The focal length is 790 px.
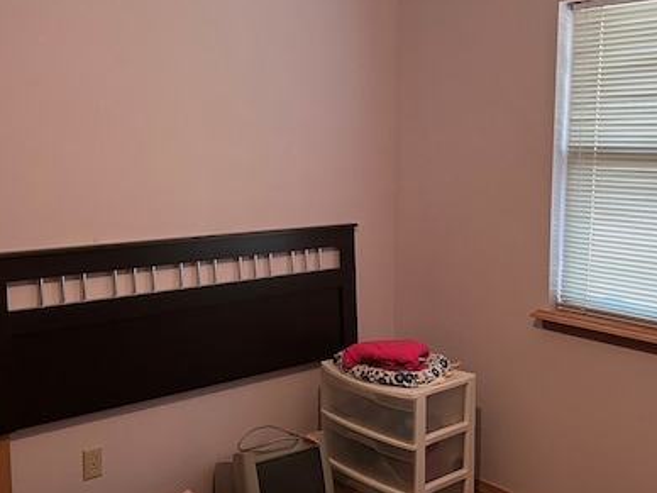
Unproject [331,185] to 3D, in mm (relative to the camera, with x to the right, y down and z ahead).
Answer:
(13, -259, 3372)

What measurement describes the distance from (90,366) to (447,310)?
4.85ft

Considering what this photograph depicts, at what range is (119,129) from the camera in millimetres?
2793

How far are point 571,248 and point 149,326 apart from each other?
1587 millimetres

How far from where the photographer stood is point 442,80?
10.9 feet

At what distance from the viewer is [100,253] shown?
9.05ft

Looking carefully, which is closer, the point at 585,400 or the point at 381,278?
the point at 585,400

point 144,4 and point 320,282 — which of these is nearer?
point 144,4

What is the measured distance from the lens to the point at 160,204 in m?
2.90

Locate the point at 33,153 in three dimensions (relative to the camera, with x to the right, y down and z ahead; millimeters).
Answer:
(-946, -300, 2628)

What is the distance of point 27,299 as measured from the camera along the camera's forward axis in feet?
8.69

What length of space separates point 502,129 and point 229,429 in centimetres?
161

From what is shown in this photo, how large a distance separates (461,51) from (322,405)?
61.4 inches

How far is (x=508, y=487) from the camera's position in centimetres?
323

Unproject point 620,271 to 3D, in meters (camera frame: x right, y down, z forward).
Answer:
(1.06, 0.09, 2.81)

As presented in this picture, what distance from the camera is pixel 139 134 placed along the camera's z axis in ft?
9.31

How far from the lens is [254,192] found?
314cm

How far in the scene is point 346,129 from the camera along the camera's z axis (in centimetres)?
339

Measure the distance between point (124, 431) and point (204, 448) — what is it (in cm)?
35

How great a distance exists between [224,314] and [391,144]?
110 centimetres
